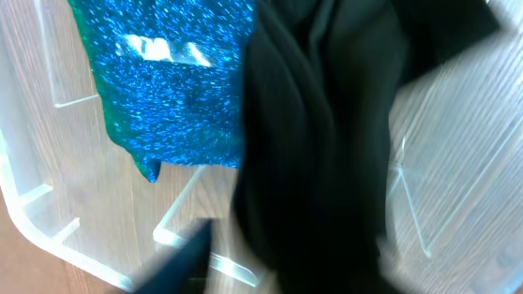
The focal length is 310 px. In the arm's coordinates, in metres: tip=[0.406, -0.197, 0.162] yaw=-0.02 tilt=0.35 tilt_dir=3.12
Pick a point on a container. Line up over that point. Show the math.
Container: pixel (478, 191)
Spot straight below the gripper: (344, 83)
Error right in the picture ≈ 0.112 m
Error up in the picture ≈ -0.074 m
Picture right, in the arm's axes = (cos(yaw), sin(yaw)) = (cos(-0.02), sin(-0.02)) = (1.000, -0.020)
Picture up, in the arm's axes = (-sin(yaw), cos(yaw)) = (0.020, 1.000)
Move = error right * picture right + error up * picture up = 0.112 * (1.000, -0.020) + (-0.074) * (0.020, 1.000) = (0.111, -0.076) m
Goal = tip + move = (0.406, -0.197) + (0.111, -0.076) = (0.517, -0.273) m
Length of the move = sqrt(0.111^2 + (-0.076)^2) = 0.135 m
Lined up to begin with (within 0.02 m)? 0.135 >= 0.02, so no
